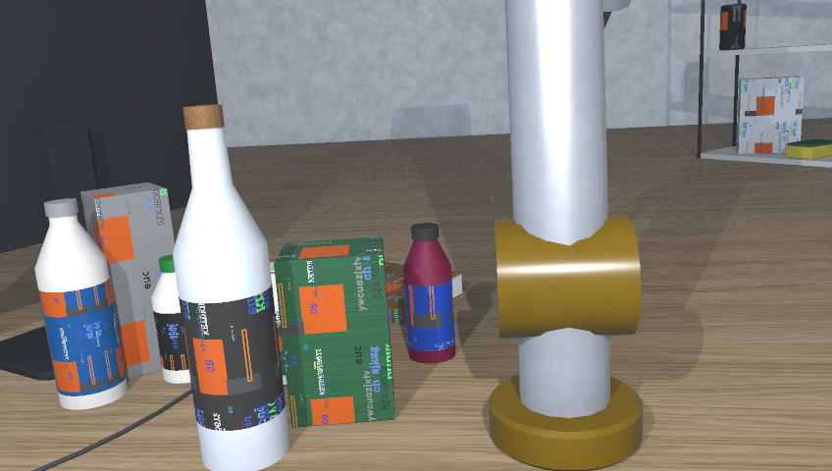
the point at (647, 166) compared to the box @ (132, 262), nearer: box @ (132, 262)
the bottle @ (429, 297) vs the point at (97, 22) closest: bottle @ (429, 297)
depth to the point at (401, 376) (cm): 78.1
camera range to the point at (562, 140) (cm): 56.0
nearer item, the point at (486, 229) vs the point at (56, 76): point at (56, 76)
sensor-to-point at (26, 169) distance (cm): 86.6
the box @ (132, 262) distance from the point at (97, 22) (cm): 34.1
